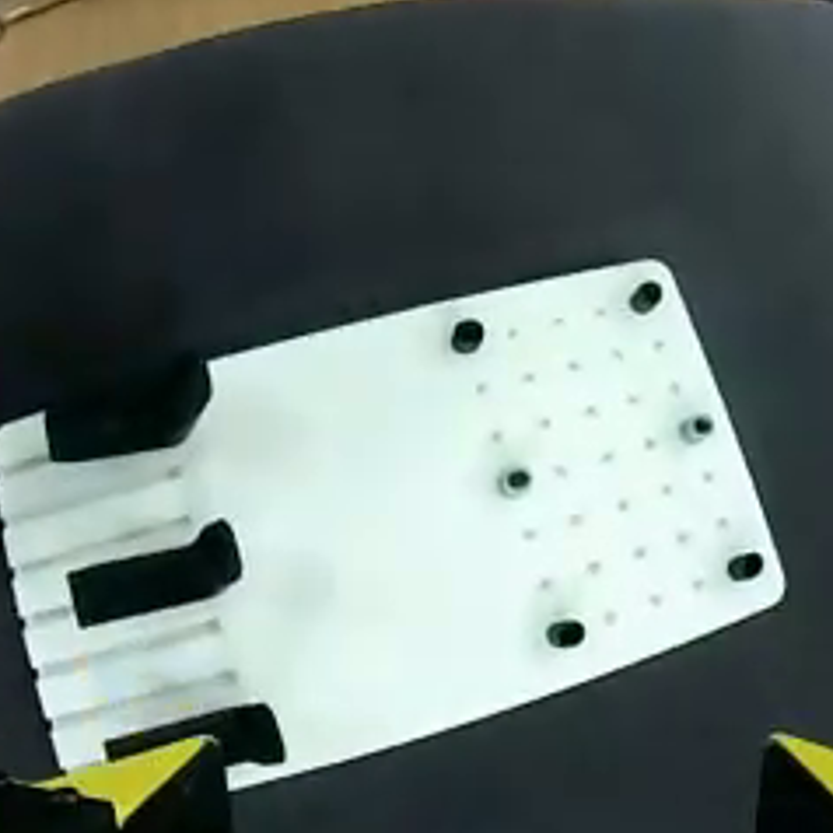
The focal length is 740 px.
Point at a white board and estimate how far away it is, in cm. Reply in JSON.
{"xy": [404, 586], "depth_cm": 26.5}
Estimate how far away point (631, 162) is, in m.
0.330
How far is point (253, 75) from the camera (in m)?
0.302
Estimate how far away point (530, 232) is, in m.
0.311
